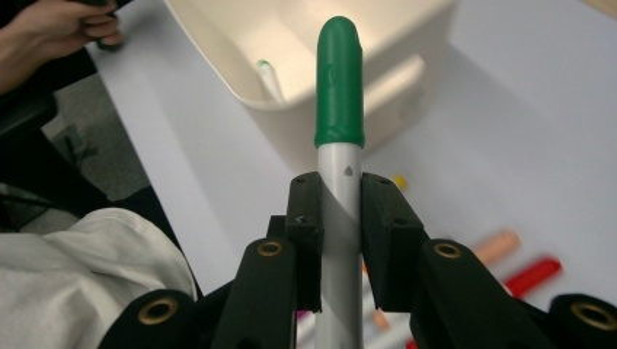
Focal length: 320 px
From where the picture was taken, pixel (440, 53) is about 23.6 cm away.
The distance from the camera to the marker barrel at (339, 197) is 9.5 cm.
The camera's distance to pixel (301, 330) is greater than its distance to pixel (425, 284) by 19.7 cm.
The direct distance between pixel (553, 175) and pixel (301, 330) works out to 25.9 cm.
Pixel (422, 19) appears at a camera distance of 19.1 cm.
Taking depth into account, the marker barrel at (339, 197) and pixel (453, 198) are 23.2 cm apart.
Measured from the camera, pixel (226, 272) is 30.8 cm away.
